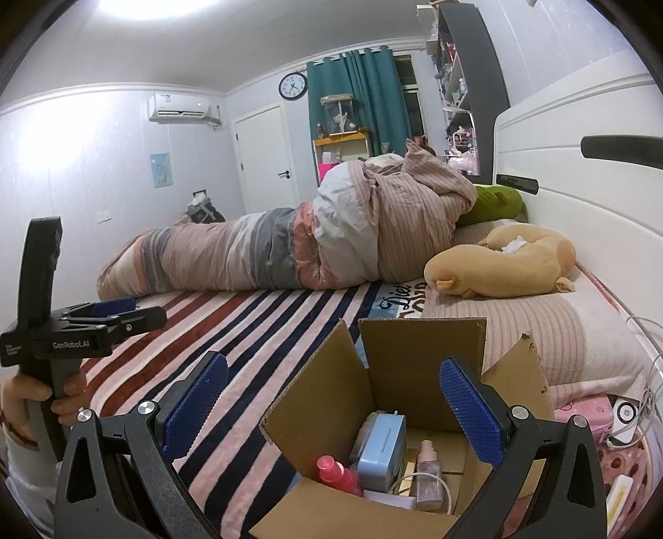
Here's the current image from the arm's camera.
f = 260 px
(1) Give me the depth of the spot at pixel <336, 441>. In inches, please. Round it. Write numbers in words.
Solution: nine inches
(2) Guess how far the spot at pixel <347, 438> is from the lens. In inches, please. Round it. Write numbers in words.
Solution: nine inches
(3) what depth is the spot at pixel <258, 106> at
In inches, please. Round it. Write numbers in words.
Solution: one hundred eleven inches
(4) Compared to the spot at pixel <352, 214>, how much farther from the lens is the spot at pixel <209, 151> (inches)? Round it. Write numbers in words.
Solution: eighty-seven inches
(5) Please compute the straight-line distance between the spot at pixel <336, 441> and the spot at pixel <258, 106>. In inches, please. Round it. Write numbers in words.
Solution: one hundred fifty-one inches
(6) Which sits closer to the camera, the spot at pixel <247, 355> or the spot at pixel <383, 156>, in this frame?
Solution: the spot at pixel <247, 355>
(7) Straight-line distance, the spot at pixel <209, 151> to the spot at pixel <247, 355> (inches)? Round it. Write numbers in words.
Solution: one hundred thirty-two inches
